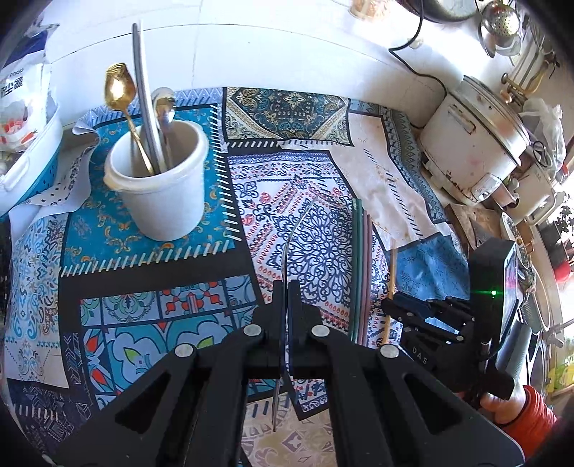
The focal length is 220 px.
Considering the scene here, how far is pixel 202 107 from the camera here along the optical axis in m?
0.29

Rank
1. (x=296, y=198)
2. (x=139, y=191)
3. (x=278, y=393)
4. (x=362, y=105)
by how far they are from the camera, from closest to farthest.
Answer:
(x=139, y=191), (x=278, y=393), (x=296, y=198), (x=362, y=105)

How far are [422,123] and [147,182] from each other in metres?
0.65

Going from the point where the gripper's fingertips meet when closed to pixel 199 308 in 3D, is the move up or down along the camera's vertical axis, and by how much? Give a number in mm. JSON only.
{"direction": "down", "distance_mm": 35}

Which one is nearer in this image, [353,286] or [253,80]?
[353,286]

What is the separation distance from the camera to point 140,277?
0.18 m

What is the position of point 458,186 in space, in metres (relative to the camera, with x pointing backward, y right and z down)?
(-0.381, 0.388, -0.102)

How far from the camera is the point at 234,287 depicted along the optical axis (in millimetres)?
204

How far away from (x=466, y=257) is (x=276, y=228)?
0.38m

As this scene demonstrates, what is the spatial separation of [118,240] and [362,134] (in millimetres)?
461

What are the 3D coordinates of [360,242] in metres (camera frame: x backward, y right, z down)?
(-0.262, 0.091, 0.013)

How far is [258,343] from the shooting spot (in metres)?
0.07

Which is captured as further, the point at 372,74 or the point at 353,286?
the point at 372,74

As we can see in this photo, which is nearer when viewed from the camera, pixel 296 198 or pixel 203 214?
pixel 203 214

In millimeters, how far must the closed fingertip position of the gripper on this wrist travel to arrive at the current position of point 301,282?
98

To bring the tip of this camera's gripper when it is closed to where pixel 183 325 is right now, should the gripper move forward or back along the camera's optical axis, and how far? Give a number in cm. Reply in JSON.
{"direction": "forward", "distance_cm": 4.0}

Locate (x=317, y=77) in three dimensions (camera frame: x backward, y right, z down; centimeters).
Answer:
(-32.2, 5.4, -27.5)

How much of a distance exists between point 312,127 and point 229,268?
305mm

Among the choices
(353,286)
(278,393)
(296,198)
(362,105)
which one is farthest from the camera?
(362,105)

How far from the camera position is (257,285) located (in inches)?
8.32

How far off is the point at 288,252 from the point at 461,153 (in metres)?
0.43

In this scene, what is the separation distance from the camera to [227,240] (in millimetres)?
227

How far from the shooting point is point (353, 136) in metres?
0.41

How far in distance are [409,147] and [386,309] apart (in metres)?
0.38

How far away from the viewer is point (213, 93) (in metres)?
0.28

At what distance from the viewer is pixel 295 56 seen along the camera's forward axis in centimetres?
27.5

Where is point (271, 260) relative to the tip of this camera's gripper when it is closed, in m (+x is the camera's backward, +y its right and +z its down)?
(-0.099, -0.017, -0.005)
